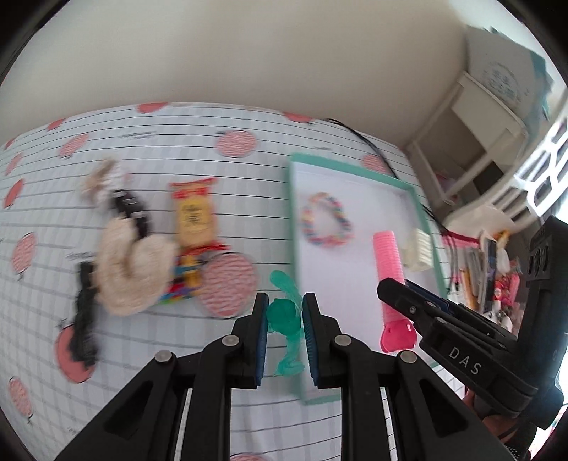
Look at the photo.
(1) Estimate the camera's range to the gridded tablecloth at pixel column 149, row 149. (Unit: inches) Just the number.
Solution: 10.3
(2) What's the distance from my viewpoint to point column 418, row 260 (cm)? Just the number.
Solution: 24.1
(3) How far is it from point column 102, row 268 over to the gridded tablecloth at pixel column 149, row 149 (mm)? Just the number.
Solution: 205
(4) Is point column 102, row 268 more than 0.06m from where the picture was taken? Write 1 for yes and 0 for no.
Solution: 1
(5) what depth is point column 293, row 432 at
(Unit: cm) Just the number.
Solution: 16.1
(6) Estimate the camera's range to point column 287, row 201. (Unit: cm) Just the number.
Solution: 27.9
